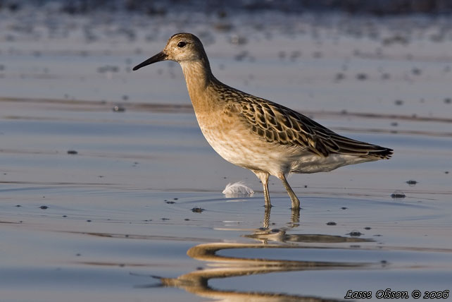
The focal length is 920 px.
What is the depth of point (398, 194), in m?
9.766
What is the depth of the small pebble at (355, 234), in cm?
815.6
